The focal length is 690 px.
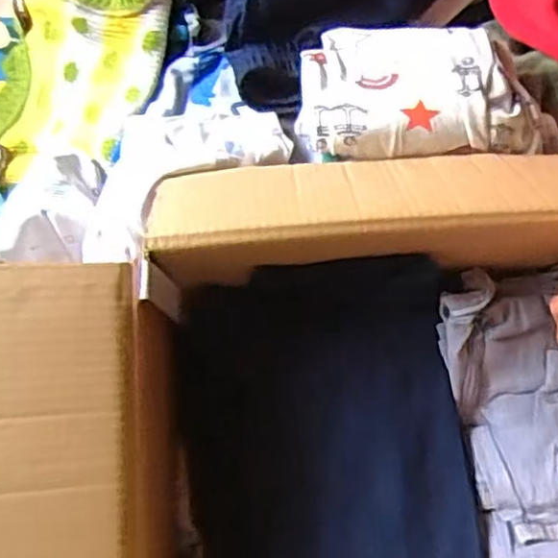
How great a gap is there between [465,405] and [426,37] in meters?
0.339

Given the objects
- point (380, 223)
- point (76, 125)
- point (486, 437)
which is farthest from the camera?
point (76, 125)

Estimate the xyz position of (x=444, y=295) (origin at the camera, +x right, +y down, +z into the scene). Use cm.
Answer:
(14.2, 1.4, 59.0)

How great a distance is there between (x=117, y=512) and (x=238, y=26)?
18.30 inches

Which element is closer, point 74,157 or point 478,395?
point 478,395

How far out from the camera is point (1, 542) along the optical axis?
1.481ft

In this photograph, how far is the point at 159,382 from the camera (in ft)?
1.678

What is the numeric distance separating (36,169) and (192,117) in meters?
0.176

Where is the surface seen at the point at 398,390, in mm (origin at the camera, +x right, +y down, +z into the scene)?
(104, 97, 607)

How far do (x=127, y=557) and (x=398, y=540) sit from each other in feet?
0.703

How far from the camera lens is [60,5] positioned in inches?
28.40

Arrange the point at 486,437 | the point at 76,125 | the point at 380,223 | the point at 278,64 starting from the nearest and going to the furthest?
the point at 380,223
the point at 486,437
the point at 278,64
the point at 76,125

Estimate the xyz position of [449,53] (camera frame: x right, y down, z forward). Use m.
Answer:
(0.157, -0.208, 0.620)

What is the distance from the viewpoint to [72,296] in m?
0.504

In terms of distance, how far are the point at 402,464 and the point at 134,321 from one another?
0.252 metres

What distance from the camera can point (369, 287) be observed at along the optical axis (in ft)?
2.039

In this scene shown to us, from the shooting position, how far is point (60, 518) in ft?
1.524

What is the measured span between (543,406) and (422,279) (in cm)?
15.1

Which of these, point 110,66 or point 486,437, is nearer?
point 486,437

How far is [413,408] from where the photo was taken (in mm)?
600

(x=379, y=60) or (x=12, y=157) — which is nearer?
(x=379, y=60)

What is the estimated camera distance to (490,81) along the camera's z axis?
607 mm

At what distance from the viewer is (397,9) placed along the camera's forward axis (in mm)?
725
